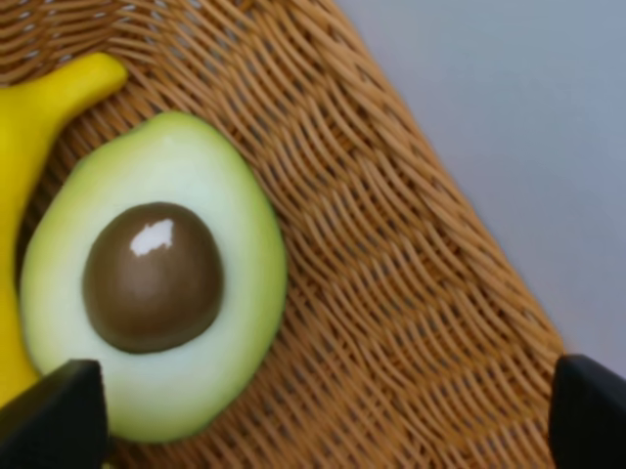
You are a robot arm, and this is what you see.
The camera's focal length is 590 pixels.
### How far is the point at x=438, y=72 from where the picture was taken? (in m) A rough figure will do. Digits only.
0.20

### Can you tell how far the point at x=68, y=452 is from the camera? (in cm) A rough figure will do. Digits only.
10

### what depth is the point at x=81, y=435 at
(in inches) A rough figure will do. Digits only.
4

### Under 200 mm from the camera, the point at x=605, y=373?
Yes.

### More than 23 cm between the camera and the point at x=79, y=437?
No.

